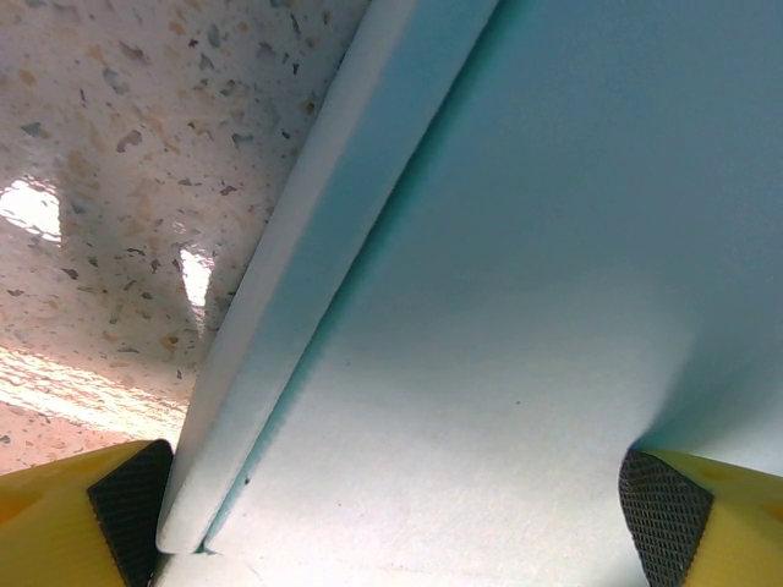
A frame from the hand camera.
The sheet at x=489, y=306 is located 4.4 centimeters from the end effector's fingertips.
